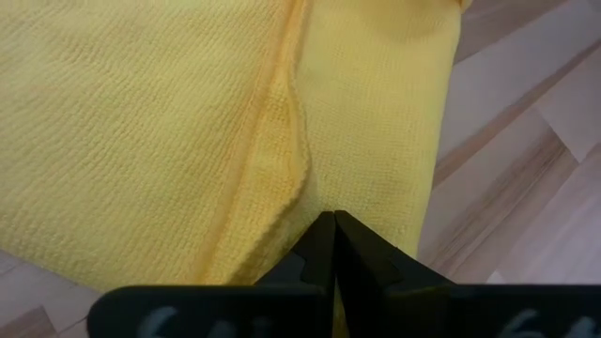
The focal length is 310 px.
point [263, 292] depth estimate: 3 cm.
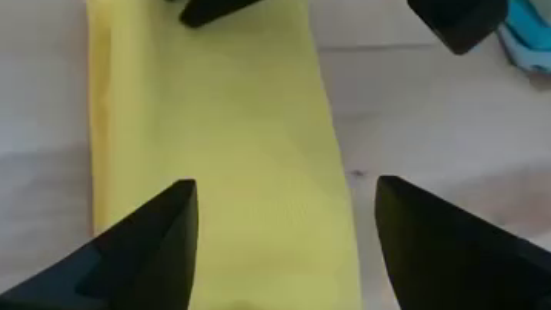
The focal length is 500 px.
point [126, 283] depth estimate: 6 cm.
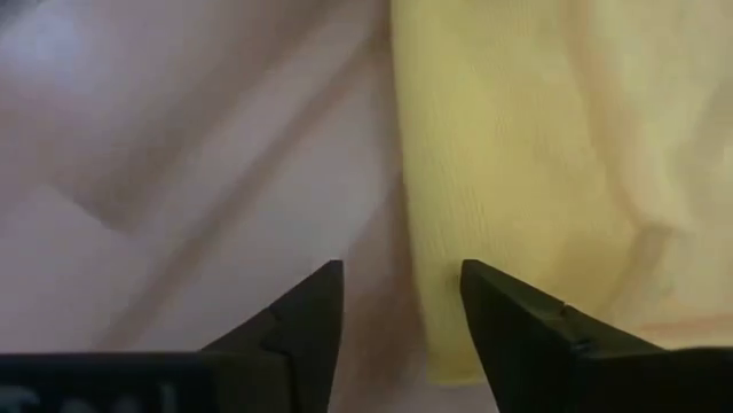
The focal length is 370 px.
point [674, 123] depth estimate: 16 cm.
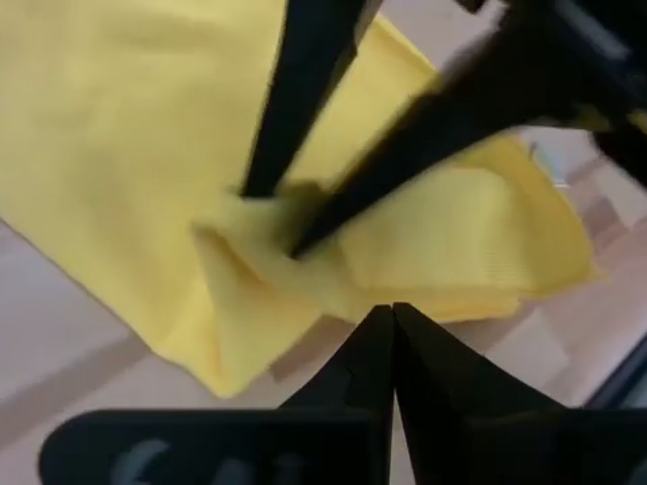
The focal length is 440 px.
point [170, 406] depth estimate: 16 cm.
